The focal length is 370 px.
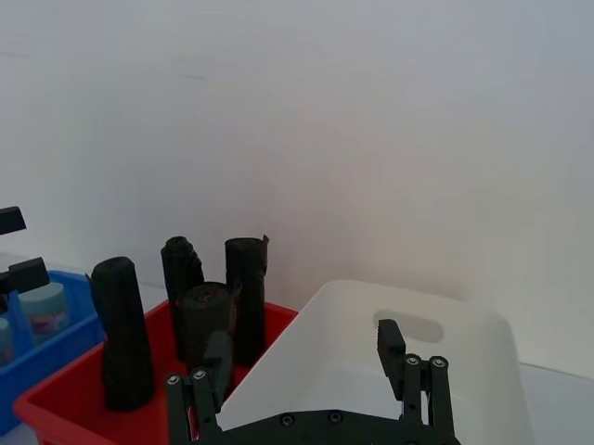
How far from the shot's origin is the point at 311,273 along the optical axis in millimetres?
541

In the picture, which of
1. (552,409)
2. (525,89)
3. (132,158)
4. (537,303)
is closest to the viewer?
(525,89)

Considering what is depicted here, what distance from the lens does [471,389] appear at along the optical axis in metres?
0.397

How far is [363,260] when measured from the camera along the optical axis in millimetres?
505

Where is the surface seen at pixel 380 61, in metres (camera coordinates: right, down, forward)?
(0.098, -0.185, 0.417)

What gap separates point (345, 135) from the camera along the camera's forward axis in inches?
18.07

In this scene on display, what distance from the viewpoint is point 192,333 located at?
304 mm

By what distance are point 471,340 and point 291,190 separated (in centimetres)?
28.5

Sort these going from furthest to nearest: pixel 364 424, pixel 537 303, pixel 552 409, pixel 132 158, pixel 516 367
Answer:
pixel 132 158, pixel 537 303, pixel 552 409, pixel 516 367, pixel 364 424

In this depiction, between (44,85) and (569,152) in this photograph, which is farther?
(44,85)

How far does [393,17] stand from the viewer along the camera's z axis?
397 millimetres

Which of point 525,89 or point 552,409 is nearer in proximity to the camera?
point 525,89

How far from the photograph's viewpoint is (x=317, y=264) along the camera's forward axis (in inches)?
20.96

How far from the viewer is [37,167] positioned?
0.675 metres

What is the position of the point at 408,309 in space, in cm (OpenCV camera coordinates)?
(13.0, 9.8, 41.5)

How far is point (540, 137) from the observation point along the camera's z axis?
1.258 ft

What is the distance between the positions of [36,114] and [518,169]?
748 mm

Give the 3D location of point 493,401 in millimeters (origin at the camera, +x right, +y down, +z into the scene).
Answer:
(188, 170, 343)

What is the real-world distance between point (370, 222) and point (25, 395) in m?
0.405

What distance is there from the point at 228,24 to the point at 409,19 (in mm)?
224

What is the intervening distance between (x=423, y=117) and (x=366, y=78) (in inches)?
3.19

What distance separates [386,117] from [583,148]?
20.4cm

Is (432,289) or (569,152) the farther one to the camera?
(432,289)
